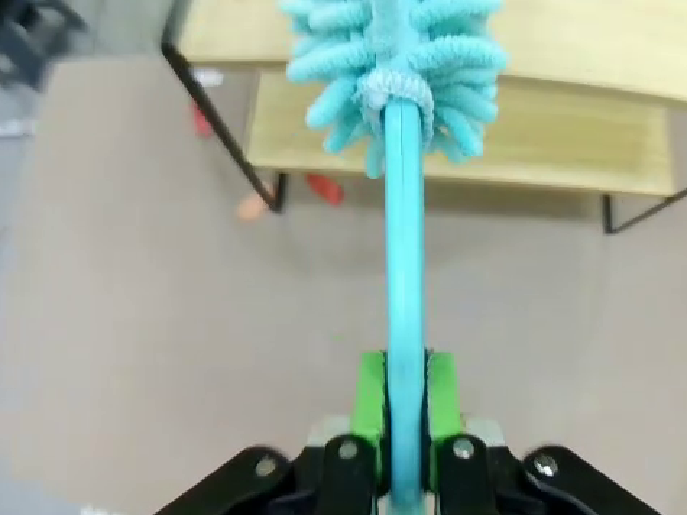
Comparing pixel (463, 200) and pixel (7, 104), the smaller distance from the camera belongs to pixel (463, 200).
The distance from the camera to pixel (657, 316) is 56 centimeters.
The range from the camera to pixel (564, 436) is 54 centimeters.
The distance from the camera to pixel (347, 226) is 60 centimeters.
